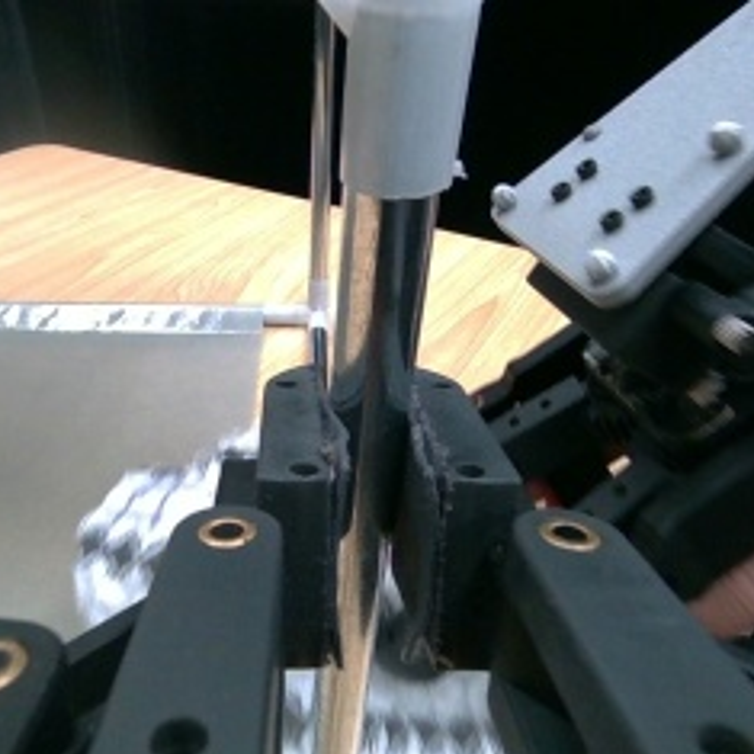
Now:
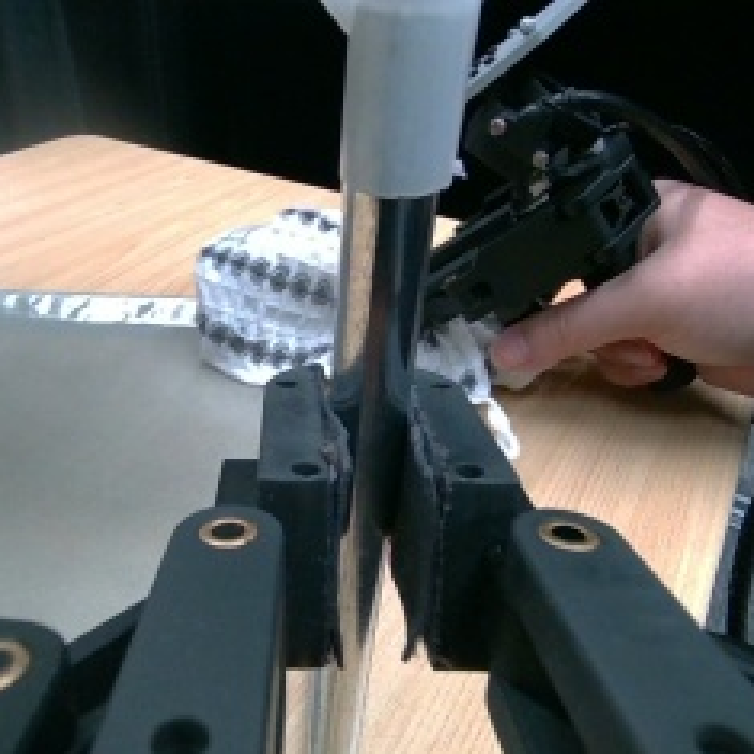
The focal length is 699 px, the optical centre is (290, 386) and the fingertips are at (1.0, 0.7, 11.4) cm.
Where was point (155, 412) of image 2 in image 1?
[136, 420]
